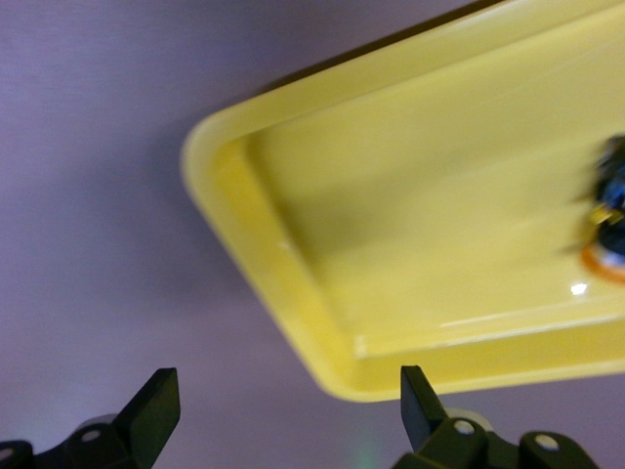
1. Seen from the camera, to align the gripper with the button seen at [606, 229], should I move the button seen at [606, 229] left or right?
left
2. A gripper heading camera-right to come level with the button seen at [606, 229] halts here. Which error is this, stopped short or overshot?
stopped short
